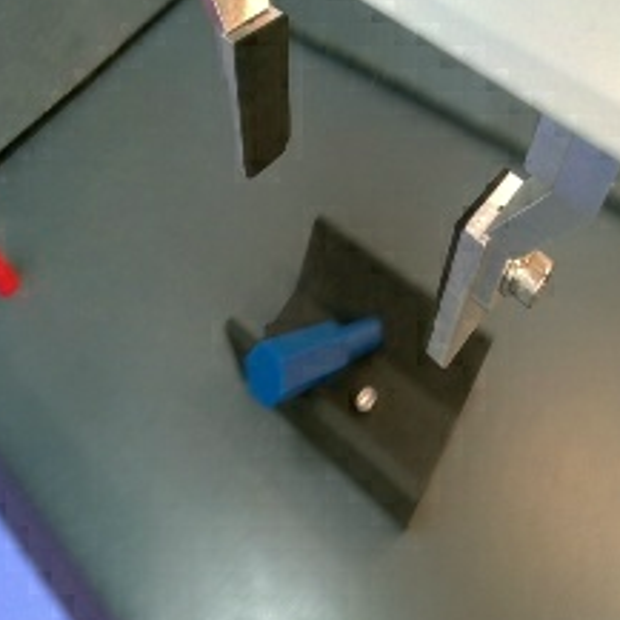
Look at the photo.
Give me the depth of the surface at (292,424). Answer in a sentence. It's about 26.2 centimetres away.
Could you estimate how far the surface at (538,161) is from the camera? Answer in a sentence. It's about 9.2 centimetres away.
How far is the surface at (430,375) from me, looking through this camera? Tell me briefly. Close to 26.0 centimetres.
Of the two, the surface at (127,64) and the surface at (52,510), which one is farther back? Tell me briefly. Farther: the surface at (127,64)
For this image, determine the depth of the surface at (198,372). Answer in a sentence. It's about 28.7 centimetres away.
